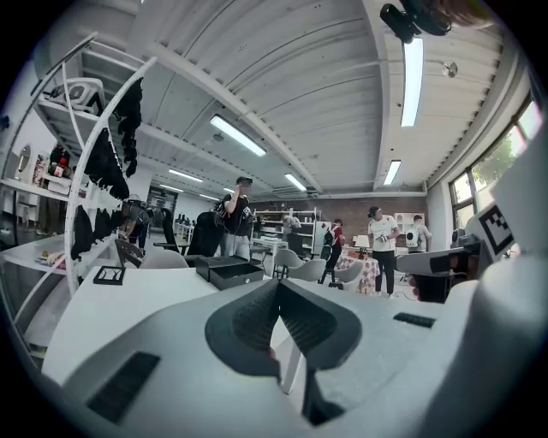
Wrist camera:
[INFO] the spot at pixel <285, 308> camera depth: 0.09m.
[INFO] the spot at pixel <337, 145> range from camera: 2.34m.
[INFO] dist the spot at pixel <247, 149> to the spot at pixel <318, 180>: 2.60m.
